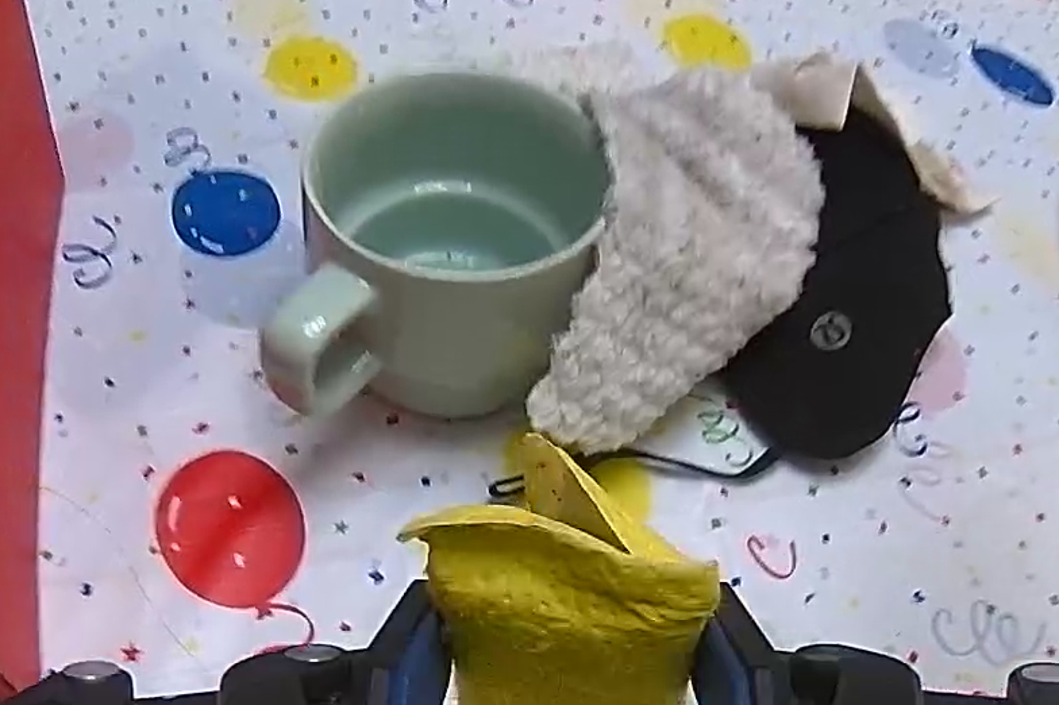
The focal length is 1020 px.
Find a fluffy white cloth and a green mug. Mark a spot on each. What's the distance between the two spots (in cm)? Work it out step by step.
Fluffy white cloth: pixel (711, 228), depth ≈ 28.6 cm
Green mug: pixel (455, 197), depth ≈ 31.8 cm
Offset in the image plane ≈ 7.8 cm
Depth offset = 31.8 − 28.6 = 3.2 cm
Distance = √(offset in the image plane² + depth offset²) = √(7.8² + 3.2²) = 8.4 cm
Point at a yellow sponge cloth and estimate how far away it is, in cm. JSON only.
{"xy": [576, 619], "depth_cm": 12.5}
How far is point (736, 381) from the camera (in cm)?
31.8
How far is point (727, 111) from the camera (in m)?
0.347
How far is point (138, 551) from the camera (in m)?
0.262
